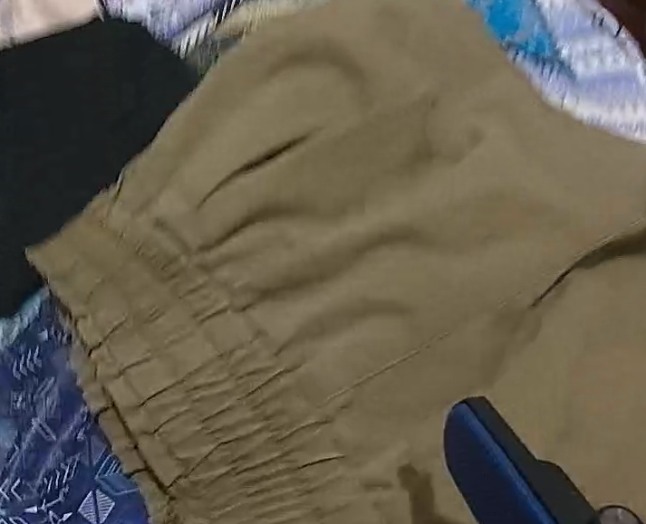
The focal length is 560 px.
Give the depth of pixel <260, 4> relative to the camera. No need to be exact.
Somewhere near 39 cm.
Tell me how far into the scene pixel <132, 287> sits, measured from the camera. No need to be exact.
Approximately 20 cm.
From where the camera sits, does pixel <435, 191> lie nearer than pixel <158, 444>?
No.
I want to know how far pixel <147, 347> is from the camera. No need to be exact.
Depth: 17 cm.
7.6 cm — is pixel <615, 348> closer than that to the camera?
No.
